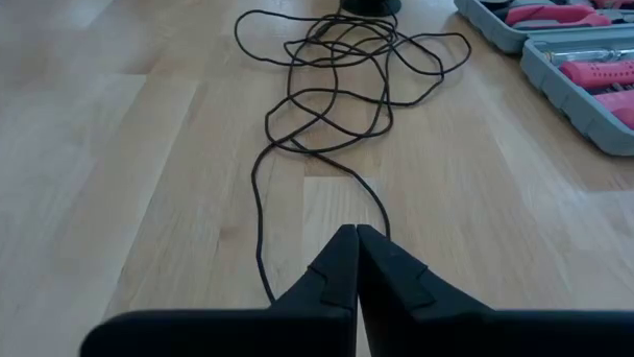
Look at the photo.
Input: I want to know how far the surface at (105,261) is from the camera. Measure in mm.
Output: That's 167 mm.
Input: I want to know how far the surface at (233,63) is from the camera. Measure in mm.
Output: That's 285 mm.
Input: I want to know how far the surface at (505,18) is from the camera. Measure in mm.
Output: That's 322 mm.
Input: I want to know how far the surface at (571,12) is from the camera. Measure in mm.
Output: That's 319 mm.
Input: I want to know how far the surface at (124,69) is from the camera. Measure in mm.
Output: That's 275 mm.
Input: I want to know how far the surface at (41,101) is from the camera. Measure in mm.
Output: That's 247 mm.
